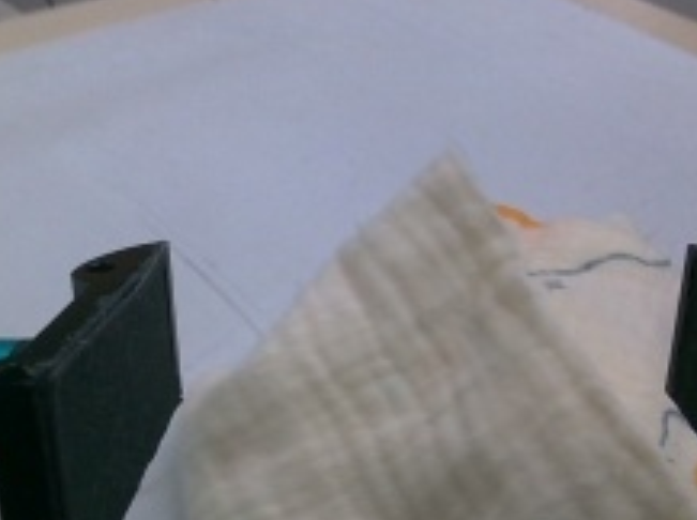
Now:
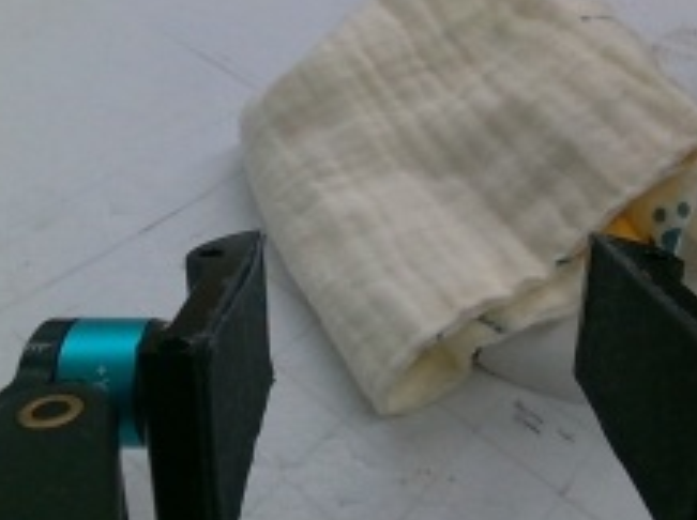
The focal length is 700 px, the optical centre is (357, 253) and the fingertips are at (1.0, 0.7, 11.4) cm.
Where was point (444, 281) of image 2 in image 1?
out of view
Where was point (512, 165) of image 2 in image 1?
out of view
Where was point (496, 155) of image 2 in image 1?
out of view
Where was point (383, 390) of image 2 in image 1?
out of view
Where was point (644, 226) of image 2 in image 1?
out of view
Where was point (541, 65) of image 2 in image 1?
[514, 401]
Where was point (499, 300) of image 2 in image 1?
out of view
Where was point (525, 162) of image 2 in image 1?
out of view
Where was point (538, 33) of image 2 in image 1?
[516, 345]
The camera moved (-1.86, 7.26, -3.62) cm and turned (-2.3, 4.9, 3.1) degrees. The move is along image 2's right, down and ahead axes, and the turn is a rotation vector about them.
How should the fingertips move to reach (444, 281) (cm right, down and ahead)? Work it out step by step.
Same point in image 1: out of view, so can't triangulate
Depth ≈ 16.2 cm
Right of the camera = (x − centre x) × depth / focal length = (444 − 357) × 16.2 / 700 = 2.0 cm
Down from the camera = (y − centre y) × depth / focal length = (281 − 253) × 16.2 / 700 = 0.6 cm
From the fingertips = (right, down, depth) − fingertips = (2.0, 0.6, 16.2) − (1.0, 0.7, 11.4) = (1.0, -0.1, 4.8) cm
Between the fingers? no
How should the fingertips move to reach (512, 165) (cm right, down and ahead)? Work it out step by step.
Same point in image 1: out of view, so can't triangulate
Depth ≈ 17.3 cm
Right of the camera = (x − centre x) × depth / focal length = (512 − 357) × 17.3 / 700 = 3.8 cm
Down from the camera = (y − centre y) × depth / focal length = (165 − 253) × 17.3 / 700 = -2.2 cm
From the fingertips = (right, down, depth) − fingertips = (3.8, -2.2, 17.3) − (1.0, 0.7, 11.4) = (2.8, -2.9, 5.9) cm
Between the fingers? no
